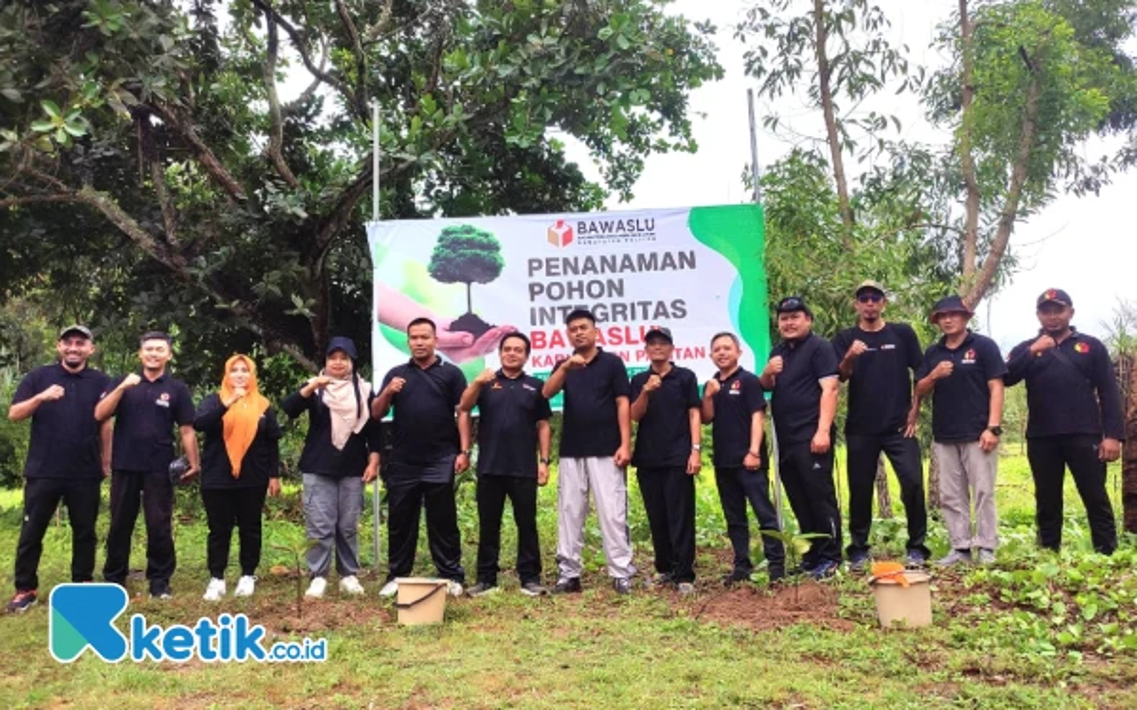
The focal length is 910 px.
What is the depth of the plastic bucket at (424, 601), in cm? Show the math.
Edges: (395, 602), (446, 602)
Actual size ≈ 26.9 cm
Size in pixels = 446 − 395 = 51 px
Depth = focal length × actual size ÷ size in pixels = 910 × 26.9 ÷ 51 = 480.0 cm
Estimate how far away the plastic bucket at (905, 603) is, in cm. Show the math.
Edges: (874, 599), (931, 599)
Actual size ≈ 27.7 cm
Size in pixels = 931 − 874 = 57 px
Depth = focal length × actual size ÷ size in pixels = 910 × 27.7 ÷ 57 = 442.2 cm
